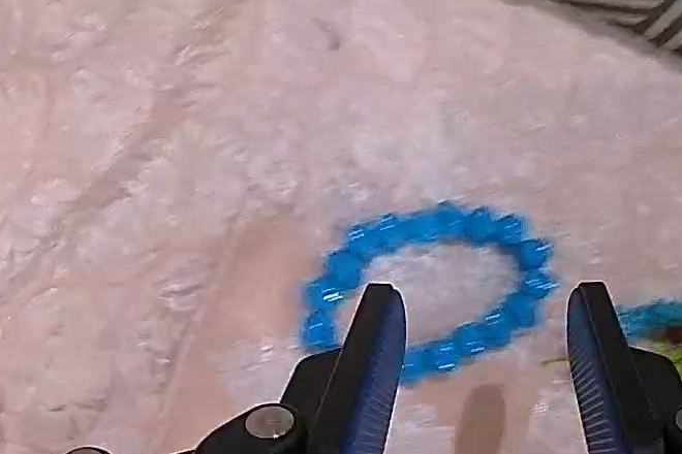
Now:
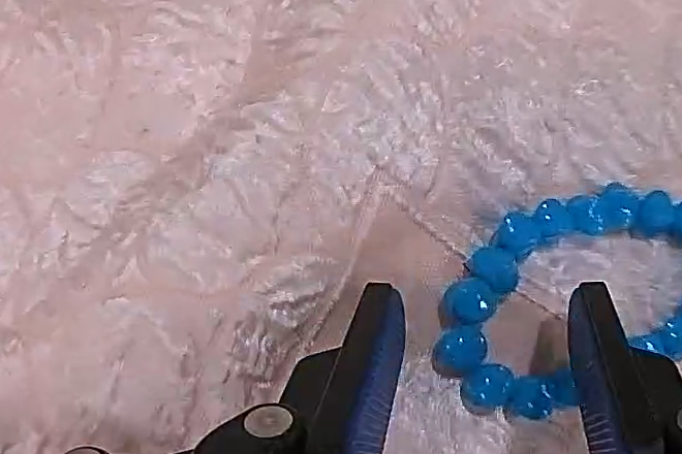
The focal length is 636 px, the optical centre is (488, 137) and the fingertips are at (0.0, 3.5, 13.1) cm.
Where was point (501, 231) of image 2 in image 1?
[350, 240]
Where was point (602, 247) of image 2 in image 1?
[438, 253]
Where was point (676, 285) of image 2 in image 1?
[502, 284]
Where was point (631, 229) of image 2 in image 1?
[462, 239]
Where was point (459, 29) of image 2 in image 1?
[317, 77]
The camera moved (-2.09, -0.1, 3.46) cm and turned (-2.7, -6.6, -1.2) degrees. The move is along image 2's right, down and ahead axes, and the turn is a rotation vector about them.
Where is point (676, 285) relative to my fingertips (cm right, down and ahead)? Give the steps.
Same point in image 1: (502, 284)
Lens distortion: too large to triangulate
Depth by eye ≈ 14.0 cm
Right of the camera ≈ 4.4 cm
Down from the camera ≈ 3.4 cm
Offset = (right, down, depth) − fingertips = (4.4, 3.4, 14.0) − (0.0, 3.5, 13.1) = (4.4, -0.1, 0.9) cm
Would closing now pinch that exact spot? maybe
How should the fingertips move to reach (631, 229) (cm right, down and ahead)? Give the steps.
Same point in image 1: (462, 239)
Lens distortion: small
Corrected for the turn = (462, 239) rotated by (2.7, 6.6, 1.2) degrees = (533, 209)
Parallax in x = 533 − 631 = -98 px
Pixels from centre = 533 − 488 = 45 px
Depth = (focal length × move right − pixels from centre × move ahead) / parallax = (636 × (-2.09) − 45 × 3.46) / (-98) = (-1329.24 − 155.7) / (-98) = -1484.94 / (-98) = 15.2 cm
Right of the camera = (x − centre x) × depth / focal length = (631 − 488) × 15.2 / 636 = 3.4 cm
Down from the camera = (y − centre y) × depth / focal length = (229 − 137) × 15.2 / 636 = 2.2 cm
Offset = (right, down, depth) − fingertips = (3.4, 2.2, 15.2) − (0.0, 3.5, 13.1) = (3.4, -1.3, 2.1) cm
Would closing now pinch that exact spot? no
